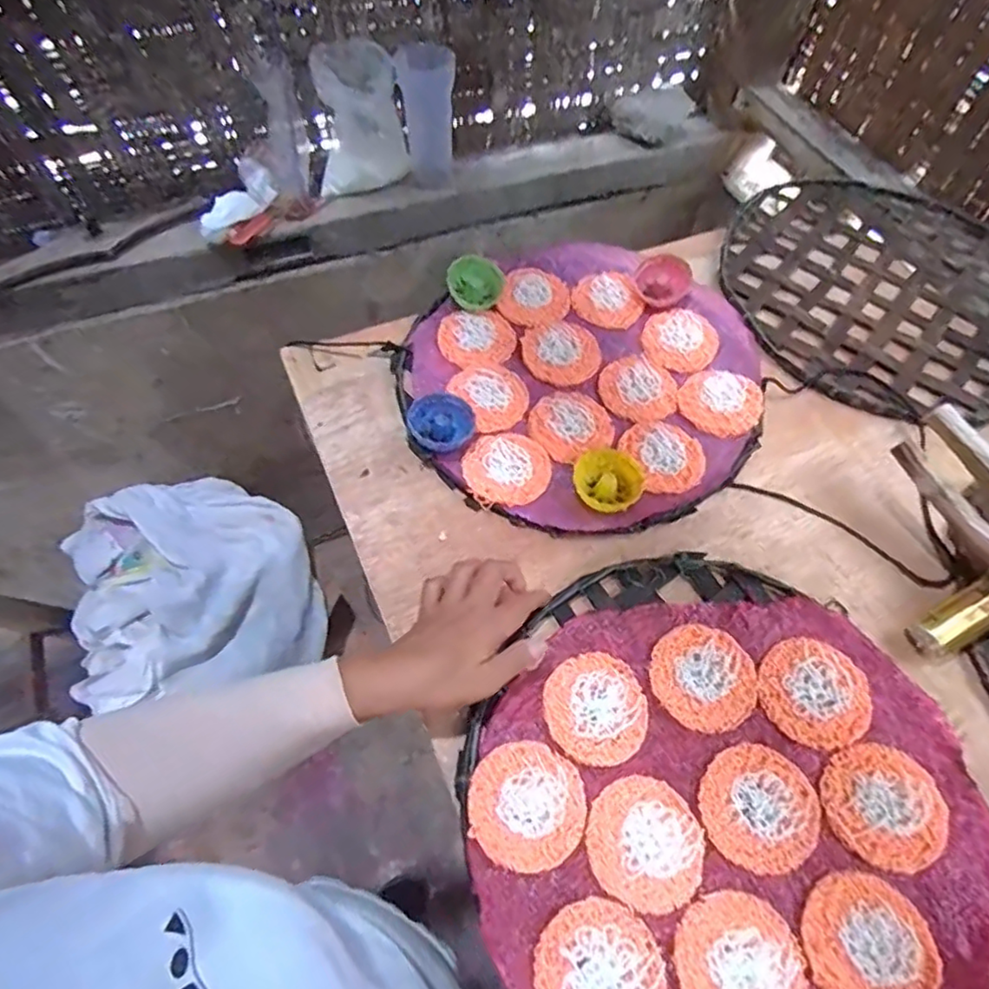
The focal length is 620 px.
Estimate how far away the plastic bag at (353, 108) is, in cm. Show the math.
Edges: (345, 40), (368, 192)
Actual size ≈ 22.1 cm
Size in pixels = sqrt((368 - 345)^2 + (192 - 40)^2) = 154 px
Distance from the camera = focal length * actual size / size in pixels = 620 * 22.1 / 154 = 89.0 cm
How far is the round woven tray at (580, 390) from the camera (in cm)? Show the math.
Edges: (395, 388), (763, 388)
Actual size ≈ 37.4 cm
Size in pixels = 763 - 395 = 368 px
Distance from the camera = focal length * actual size / size in pixels = 620 * 37.4 / 368 = 63.0 cm
